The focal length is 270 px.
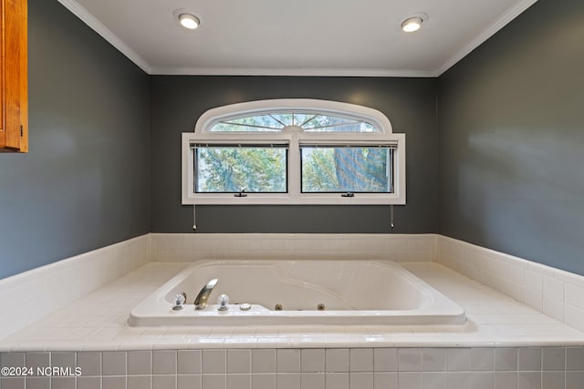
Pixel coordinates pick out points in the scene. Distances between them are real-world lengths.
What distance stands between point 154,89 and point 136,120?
35cm

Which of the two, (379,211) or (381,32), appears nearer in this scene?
(381,32)

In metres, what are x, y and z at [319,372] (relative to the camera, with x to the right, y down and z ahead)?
(0.11, 0.68, 1.01)

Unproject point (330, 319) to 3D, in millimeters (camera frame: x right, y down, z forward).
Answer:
(167, 540, 1151)

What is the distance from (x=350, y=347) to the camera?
1.02 m

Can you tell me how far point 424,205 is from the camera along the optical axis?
2.28 meters

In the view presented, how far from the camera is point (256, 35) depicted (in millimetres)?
1729

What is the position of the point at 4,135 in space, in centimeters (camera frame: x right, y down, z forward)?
(-84, -17, 78)

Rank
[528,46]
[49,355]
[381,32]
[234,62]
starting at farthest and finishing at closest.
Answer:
[234,62] > [381,32] > [528,46] > [49,355]

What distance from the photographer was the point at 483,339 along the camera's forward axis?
3.43 feet

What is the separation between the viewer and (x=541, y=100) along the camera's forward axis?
1328 mm

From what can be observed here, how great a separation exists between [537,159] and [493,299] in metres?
0.77

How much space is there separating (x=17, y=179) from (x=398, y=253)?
7.97ft

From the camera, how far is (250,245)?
2238 mm

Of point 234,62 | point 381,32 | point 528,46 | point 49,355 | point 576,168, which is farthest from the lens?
point 234,62

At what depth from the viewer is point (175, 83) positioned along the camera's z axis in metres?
2.24

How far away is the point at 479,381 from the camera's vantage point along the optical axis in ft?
3.35

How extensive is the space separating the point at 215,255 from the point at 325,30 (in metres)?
1.84

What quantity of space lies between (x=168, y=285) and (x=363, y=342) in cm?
115

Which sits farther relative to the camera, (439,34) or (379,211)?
(379,211)

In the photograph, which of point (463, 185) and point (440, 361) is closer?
point (440, 361)

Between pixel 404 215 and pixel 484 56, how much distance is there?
4.04 ft

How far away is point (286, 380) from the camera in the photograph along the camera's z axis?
1010 millimetres
